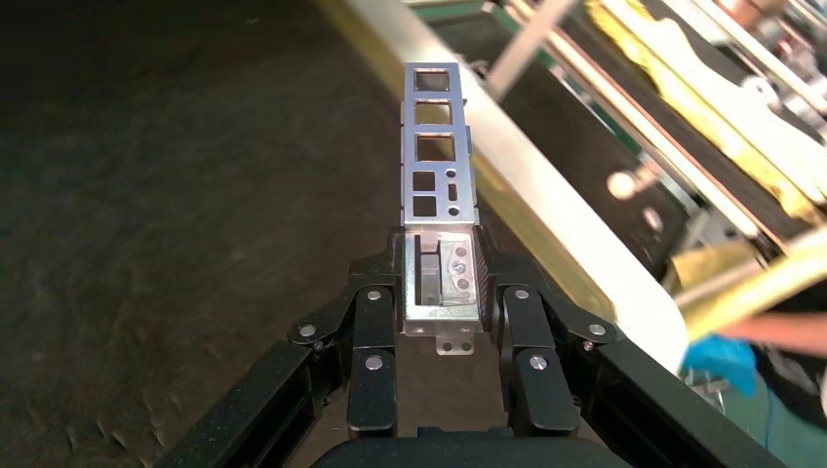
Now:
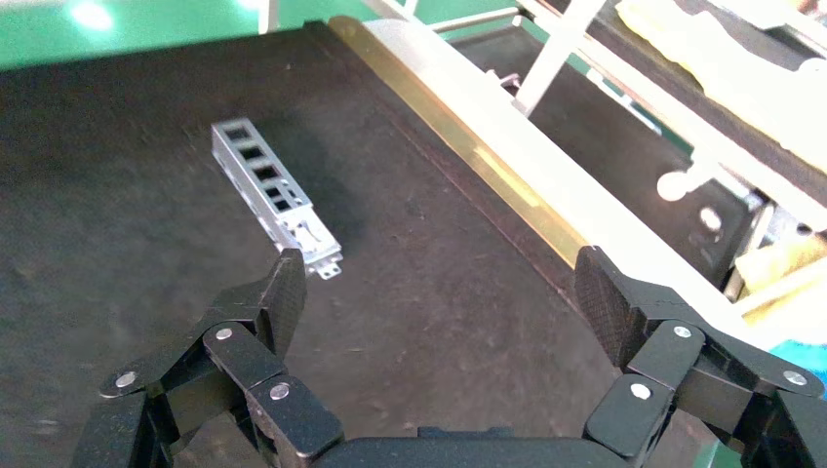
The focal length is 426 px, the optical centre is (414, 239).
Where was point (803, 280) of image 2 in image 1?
[729, 280]
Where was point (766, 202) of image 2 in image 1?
[701, 207]
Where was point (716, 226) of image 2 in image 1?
[657, 226]
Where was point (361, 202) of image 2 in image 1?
[327, 173]
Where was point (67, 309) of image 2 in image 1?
out of view
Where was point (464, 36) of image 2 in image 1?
[439, 16]
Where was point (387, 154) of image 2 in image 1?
[357, 126]
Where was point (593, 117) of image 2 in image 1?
[554, 111]
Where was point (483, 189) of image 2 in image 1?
hidden
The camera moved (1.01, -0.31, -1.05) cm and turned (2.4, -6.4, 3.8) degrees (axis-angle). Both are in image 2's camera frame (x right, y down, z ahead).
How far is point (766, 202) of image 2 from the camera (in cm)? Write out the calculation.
Same point in image 1: (701, 207)
Lens distortion: small
Without the rotation = (701, 207) rotated by (-2.4, 6.4, -3.8) degrees = (772, 201)
Disparity in x = 772 − 766 = 6 px, too small to triangulate
Estimated depth ≈ 140.6 cm
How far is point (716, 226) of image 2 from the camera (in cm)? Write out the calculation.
Same point in image 1: (657, 226)
Lens distortion: small
Without the rotation = (657, 226) rotated by (-2.4, 6.4, -3.8) degrees = (723, 225)
Disparity in x = 723 − 716 = 7 px, too small to triangulate
Estimated depth ≈ 131.5 cm
